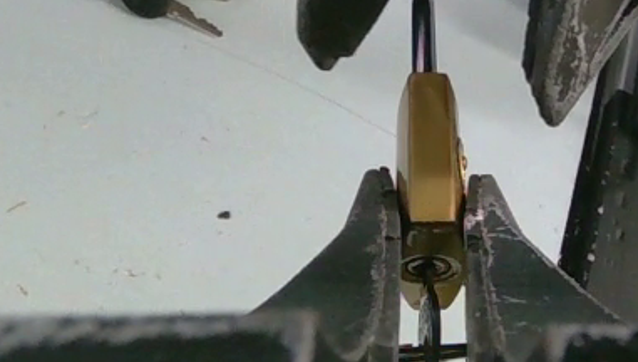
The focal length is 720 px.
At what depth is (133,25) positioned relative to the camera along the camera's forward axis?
392mm

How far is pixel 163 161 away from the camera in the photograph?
0.359 metres

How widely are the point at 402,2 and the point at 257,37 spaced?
0.101 meters

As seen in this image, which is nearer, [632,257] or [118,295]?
[118,295]

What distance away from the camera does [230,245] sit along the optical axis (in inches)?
13.65

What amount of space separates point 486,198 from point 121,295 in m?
0.236

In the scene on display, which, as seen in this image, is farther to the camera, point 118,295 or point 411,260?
point 118,295

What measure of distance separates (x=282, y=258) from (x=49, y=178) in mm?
108

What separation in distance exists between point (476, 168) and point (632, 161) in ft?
0.344

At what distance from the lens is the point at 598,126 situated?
434mm

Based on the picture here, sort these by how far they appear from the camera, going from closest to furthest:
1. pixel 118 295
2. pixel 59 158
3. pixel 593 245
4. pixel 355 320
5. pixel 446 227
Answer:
1. pixel 355 320
2. pixel 446 227
3. pixel 118 295
4. pixel 59 158
5. pixel 593 245

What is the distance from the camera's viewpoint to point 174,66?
38.6cm

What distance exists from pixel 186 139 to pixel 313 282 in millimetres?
284

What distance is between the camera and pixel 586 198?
405mm

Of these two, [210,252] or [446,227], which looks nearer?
[446,227]

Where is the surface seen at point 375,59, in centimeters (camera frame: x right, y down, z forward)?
(3.4, -7.1, 41.7)

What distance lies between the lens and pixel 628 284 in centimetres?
37.6

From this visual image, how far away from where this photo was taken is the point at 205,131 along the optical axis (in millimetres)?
372

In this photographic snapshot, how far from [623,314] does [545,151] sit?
10.3cm

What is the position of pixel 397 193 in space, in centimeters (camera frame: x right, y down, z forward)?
(1.4, 0.2, 12.7)

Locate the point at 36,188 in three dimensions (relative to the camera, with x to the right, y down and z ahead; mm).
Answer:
(-120, 2, 340)

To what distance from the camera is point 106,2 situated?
395mm

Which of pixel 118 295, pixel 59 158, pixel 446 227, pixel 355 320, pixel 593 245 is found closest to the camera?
pixel 355 320
